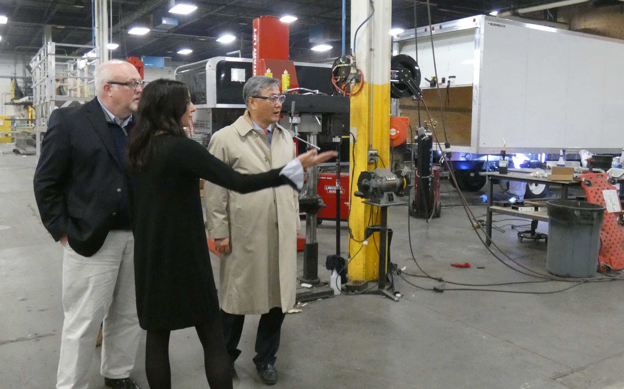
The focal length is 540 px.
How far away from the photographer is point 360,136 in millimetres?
4568

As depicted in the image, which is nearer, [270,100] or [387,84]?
[270,100]

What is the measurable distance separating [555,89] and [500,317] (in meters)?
6.23

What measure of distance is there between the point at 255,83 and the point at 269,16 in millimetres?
4161

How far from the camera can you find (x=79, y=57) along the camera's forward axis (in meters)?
15.0

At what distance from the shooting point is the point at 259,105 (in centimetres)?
285

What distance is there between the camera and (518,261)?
5.76 meters

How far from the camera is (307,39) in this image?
26190mm

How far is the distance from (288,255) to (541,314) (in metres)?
2.30

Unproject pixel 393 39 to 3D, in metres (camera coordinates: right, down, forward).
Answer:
(1.47, -2.78, 9.69)

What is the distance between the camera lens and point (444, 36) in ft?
27.7

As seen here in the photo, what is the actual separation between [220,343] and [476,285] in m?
3.17

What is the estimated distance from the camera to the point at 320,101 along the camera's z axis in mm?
5825

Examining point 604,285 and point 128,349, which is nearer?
point 128,349

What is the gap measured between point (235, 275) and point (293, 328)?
112 cm

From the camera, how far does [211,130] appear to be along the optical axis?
906cm

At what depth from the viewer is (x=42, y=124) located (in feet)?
50.8

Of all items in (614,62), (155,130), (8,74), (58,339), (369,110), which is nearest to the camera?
(155,130)

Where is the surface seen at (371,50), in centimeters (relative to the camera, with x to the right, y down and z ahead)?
(51, -121, 457)

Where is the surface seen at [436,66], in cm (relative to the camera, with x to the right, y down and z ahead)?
(209, -214, 900)

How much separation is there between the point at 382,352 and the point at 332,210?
12.9ft

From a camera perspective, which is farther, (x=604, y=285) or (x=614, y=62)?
(x=614, y=62)

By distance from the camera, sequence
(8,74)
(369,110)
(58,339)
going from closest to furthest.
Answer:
(58,339), (369,110), (8,74)
